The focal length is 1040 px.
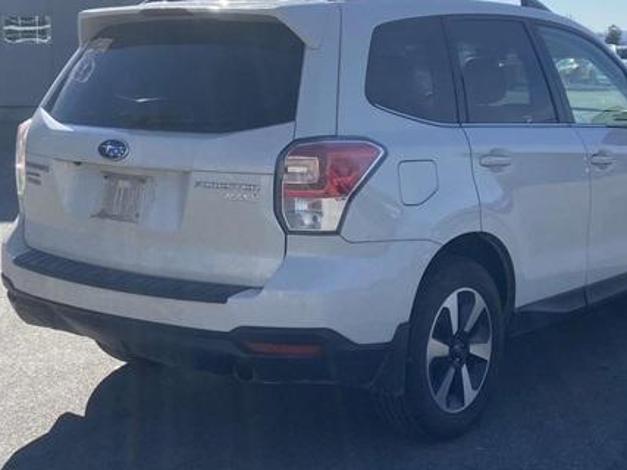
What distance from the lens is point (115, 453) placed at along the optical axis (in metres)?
4.39

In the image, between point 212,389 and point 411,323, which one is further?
point 212,389

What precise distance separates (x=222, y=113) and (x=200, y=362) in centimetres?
96

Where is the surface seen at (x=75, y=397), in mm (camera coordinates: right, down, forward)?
(-1130, 770, 5020)

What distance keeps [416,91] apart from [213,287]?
1203 mm

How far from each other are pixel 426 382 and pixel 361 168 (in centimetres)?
98

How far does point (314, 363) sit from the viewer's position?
155 inches

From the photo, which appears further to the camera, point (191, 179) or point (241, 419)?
point (241, 419)

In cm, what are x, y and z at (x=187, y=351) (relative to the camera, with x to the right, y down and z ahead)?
(-48, 44, 398)

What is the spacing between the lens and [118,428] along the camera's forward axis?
15.3 feet

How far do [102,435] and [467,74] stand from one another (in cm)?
227

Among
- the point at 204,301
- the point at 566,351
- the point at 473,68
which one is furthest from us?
the point at 566,351

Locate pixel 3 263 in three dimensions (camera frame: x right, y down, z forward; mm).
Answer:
(-1404, 128, 4779)

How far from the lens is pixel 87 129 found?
172 inches

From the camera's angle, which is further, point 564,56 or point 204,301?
point 564,56

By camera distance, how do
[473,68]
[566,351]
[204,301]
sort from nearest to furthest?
[204,301]
[473,68]
[566,351]

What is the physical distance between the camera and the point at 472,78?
4.66 m

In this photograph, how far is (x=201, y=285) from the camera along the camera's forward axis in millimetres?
4004

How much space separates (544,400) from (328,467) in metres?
1.30

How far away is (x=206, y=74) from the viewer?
4163 millimetres

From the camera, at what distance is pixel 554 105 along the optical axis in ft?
16.9

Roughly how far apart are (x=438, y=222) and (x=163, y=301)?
1.13m

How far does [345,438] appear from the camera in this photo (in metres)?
4.53
